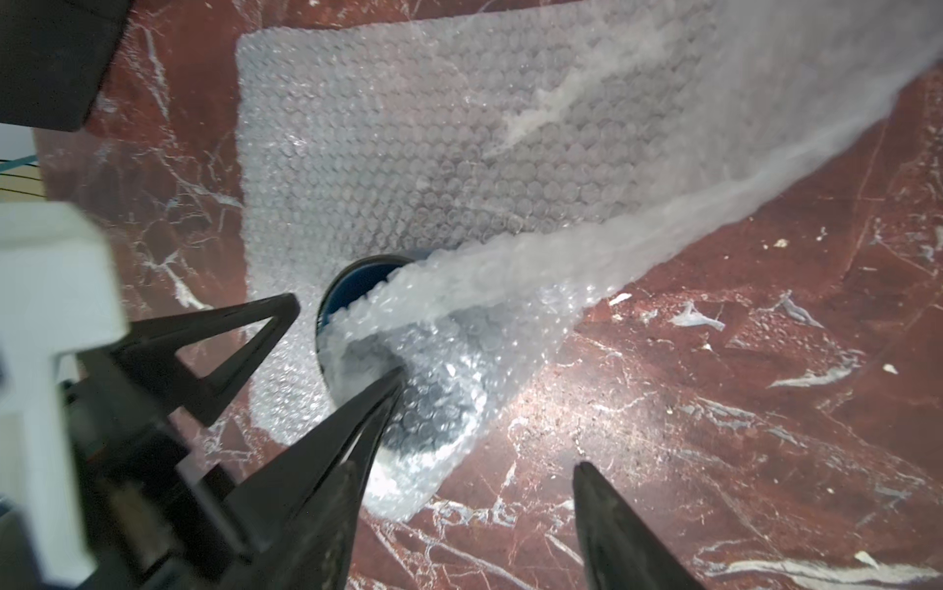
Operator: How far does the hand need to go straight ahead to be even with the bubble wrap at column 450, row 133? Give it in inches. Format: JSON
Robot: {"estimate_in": 6.6}
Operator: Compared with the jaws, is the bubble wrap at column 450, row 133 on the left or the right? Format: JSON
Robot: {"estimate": "left"}
